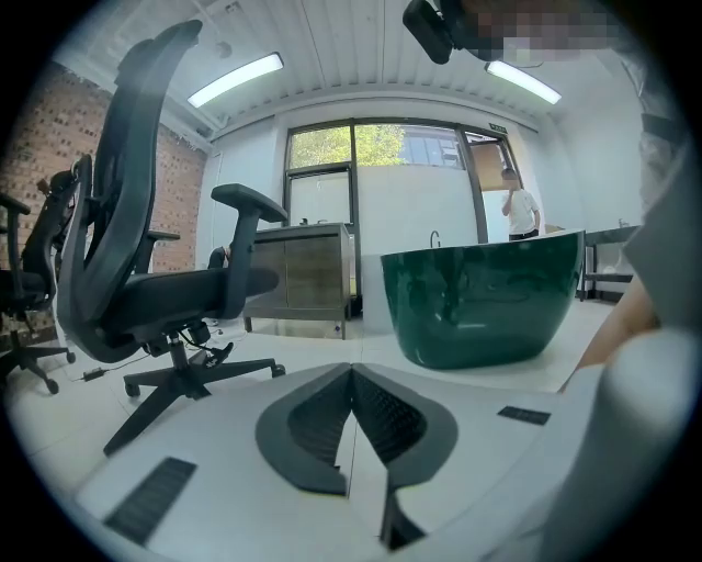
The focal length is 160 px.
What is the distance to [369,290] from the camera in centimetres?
139.0

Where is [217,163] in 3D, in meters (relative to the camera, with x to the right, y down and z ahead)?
(-2.395, -2.045, 2.106)

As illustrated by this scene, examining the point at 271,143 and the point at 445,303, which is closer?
the point at 445,303

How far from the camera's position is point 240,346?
0.959 meters

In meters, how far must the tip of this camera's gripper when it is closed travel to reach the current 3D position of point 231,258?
0.382

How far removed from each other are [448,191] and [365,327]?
2347mm

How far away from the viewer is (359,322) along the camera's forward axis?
1669 millimetres

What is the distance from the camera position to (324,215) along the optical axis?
7.548 ft

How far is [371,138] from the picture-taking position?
2.223m

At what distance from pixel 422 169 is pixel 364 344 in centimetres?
260.1

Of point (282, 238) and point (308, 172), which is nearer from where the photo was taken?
point (282, 238)

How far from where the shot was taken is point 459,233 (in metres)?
2.172

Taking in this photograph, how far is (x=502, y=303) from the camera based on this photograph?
1.856 feet

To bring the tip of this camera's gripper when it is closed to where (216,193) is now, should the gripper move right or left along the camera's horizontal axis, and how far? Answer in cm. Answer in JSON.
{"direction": "left", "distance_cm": 32.3}

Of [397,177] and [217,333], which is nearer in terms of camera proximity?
[217,333]

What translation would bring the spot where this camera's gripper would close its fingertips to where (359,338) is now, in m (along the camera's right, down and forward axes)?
(0.050, 0.419, 1.107)

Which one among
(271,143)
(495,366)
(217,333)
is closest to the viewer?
(495,366)

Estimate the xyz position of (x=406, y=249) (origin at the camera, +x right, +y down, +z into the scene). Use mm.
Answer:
(774, -389, 2252)

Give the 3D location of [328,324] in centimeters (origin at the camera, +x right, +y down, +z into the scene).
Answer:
(-22.5, 45.8, 155.0)

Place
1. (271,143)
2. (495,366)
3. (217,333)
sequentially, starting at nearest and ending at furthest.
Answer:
1. (495,366)
2. (217,333)
3. (271,143)

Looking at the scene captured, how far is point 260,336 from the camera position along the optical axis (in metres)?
1.181

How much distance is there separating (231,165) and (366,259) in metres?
2.821

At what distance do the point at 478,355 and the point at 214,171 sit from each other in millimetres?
4063

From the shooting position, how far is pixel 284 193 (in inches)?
90.08

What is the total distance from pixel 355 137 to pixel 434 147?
51.87 inches

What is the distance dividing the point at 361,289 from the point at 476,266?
175.4 cm

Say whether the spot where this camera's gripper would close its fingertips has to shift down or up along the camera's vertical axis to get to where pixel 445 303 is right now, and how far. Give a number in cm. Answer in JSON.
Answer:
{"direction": "down", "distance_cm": 6.2}
